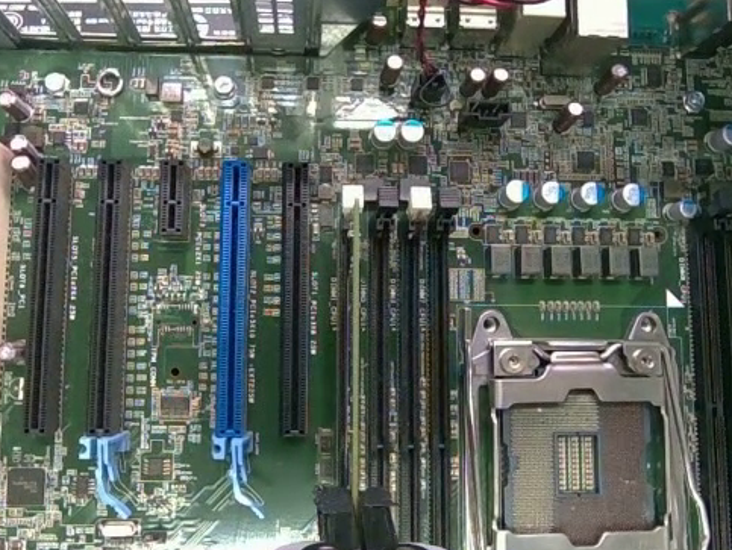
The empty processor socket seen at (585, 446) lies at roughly 207 millimetres from the camera.
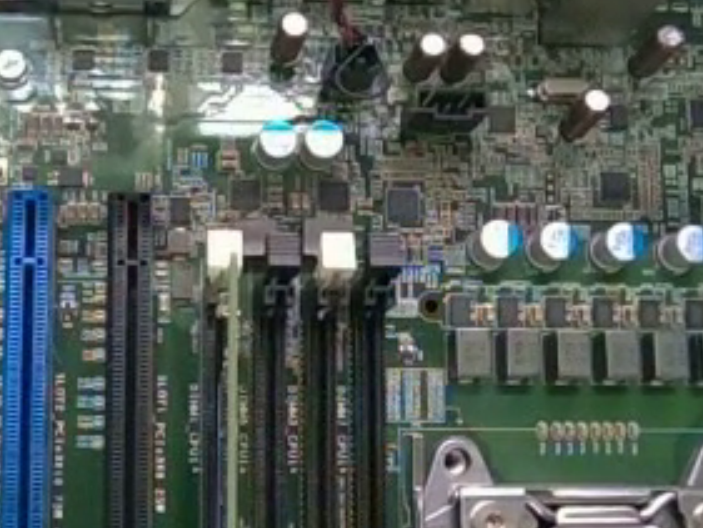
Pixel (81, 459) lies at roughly 193 millimetres from the camera.
